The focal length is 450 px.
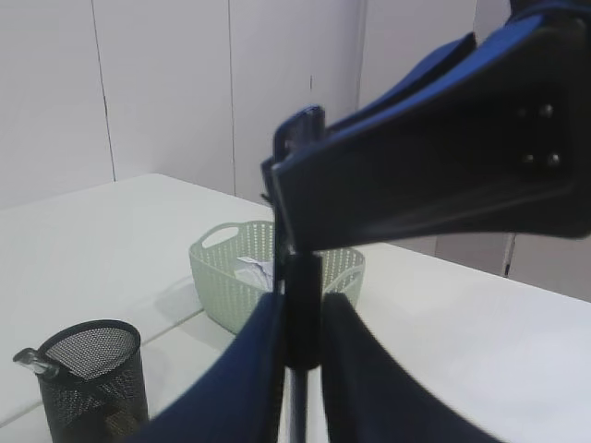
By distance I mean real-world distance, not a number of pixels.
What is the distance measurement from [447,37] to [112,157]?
4.055 ft

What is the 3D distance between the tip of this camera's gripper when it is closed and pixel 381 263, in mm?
658

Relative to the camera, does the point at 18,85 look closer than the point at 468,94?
No

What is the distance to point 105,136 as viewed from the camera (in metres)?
1.083

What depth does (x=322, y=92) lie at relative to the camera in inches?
69.50

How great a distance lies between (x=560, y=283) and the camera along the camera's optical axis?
164.2 centimetres

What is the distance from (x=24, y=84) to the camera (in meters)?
0.916

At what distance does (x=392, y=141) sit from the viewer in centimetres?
9.6

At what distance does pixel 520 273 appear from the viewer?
1728 millimetres

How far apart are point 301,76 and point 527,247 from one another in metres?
1.038

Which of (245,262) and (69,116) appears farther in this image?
(69,116)

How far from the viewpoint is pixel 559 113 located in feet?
0.300

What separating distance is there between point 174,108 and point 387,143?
1202 mm

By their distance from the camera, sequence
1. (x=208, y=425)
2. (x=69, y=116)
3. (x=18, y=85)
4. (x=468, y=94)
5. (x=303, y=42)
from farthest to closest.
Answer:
(x=303, y=42)
(x=69, y=116)
(x=18, y=85)
(x=468, y=94)
(x=208, y=425)

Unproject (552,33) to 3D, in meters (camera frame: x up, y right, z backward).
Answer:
(0.033, 0.049, -0.087)

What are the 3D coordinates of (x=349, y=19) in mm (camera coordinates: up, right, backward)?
(724, 206, -1773)

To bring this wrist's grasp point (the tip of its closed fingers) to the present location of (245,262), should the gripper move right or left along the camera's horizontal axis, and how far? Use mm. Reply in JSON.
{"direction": "left", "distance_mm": 68}

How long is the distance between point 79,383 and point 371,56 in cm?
174.0

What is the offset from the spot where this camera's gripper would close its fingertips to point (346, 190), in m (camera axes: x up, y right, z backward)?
(0.035, 0.009, 0.021)

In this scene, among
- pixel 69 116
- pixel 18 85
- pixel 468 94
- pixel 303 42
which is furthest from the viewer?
pixel 303 42

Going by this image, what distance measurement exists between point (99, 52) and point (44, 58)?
0.121 metres

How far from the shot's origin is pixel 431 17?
5.453 feet

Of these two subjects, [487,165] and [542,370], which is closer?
[487,165]

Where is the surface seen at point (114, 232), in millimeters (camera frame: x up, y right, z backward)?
(-49, -341, -853)

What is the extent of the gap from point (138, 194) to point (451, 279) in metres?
0.708

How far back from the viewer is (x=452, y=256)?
1.891 meters

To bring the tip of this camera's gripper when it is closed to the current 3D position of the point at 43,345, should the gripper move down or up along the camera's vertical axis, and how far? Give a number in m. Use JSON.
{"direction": "down", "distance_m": 0.085}
